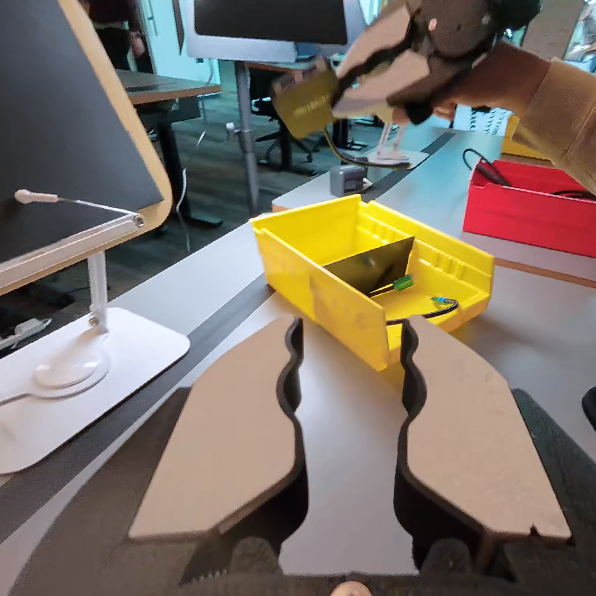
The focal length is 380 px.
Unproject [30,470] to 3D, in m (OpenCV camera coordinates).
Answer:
(-0.238, 0.161, 0.370)

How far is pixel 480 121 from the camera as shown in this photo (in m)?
2.668

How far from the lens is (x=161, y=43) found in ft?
17.617

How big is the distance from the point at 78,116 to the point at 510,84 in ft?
1.326

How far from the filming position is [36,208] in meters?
0.376

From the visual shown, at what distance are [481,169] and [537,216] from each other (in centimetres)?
18.1

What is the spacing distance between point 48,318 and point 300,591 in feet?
6.508

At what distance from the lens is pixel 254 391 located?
3.61 inches

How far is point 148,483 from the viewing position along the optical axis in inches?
2.77

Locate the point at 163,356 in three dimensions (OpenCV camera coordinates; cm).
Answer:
(-15.8, 7.8, 49.2)

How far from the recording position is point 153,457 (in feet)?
0.250

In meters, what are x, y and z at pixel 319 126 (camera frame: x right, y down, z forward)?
(0.026, -0.163, 0.401)

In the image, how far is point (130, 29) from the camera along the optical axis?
375.5 cm

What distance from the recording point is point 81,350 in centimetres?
49.5

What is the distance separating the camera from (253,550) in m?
0.056
